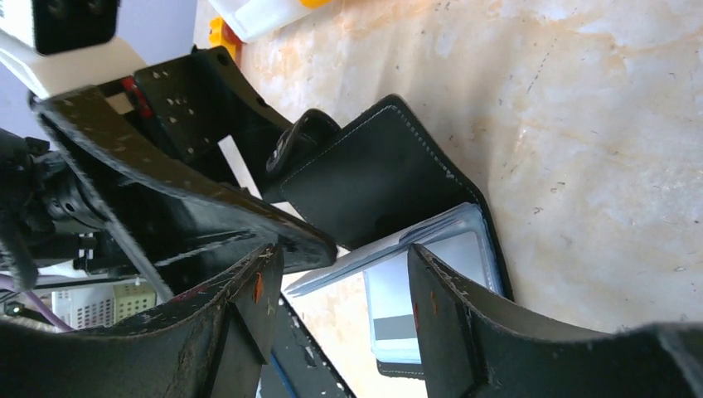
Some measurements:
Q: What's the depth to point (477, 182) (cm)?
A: ~18 centimeters
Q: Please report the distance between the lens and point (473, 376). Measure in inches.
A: ~3 inches
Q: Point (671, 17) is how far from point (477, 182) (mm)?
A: ~93 millimeters
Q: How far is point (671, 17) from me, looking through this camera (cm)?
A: ~12 centimeters
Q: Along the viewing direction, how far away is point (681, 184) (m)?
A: ~0.12 meters
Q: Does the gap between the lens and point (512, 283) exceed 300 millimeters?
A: Nope
